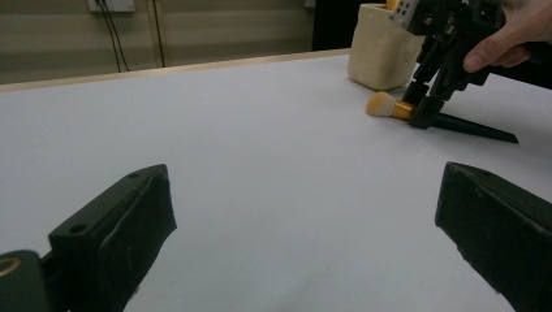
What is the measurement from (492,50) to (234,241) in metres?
0.289

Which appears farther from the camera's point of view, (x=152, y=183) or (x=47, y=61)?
(x=47, y=61)

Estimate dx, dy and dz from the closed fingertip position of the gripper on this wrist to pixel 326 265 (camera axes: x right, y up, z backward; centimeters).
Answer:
(2.2, -6.1, -6.3)

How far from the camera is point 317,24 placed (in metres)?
1.415

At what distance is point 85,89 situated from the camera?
0.358 meters

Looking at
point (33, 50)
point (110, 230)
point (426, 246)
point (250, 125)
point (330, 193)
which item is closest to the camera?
point (110, 230)

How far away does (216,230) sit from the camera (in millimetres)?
192

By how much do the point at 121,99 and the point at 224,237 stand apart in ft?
0.817

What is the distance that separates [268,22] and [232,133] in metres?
1.503

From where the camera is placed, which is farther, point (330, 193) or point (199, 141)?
point (199, 141)

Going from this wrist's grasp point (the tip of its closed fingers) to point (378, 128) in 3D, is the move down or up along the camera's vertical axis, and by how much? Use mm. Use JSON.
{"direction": "up", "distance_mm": 41}

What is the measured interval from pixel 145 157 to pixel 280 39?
1.617m

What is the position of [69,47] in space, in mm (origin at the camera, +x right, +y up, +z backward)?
(-875, 462, -1186)

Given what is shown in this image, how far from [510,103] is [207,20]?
1388 mm

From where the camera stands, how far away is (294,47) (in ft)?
5.835

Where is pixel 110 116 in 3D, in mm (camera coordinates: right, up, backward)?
(-182, 44, -307)

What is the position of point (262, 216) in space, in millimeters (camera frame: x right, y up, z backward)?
(-10, -44, -206)

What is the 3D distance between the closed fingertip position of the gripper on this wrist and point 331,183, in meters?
0.135

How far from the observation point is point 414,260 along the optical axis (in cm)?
18.4

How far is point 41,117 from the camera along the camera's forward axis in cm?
29.4

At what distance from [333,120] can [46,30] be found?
1338 mm

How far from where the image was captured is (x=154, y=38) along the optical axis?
1356 mm

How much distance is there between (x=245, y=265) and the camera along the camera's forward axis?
0.566 feet

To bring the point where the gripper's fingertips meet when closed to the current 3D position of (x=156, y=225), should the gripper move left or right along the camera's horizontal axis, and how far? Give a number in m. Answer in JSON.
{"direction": "left", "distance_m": 0.044}

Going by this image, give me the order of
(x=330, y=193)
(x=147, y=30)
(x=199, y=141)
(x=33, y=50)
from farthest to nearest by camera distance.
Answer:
(x=147, y=30) → (x=33, y=50) → (x=199, y=141) → (x=330, y=193)

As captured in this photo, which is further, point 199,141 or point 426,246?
point 199,141

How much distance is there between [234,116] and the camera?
1.076ft
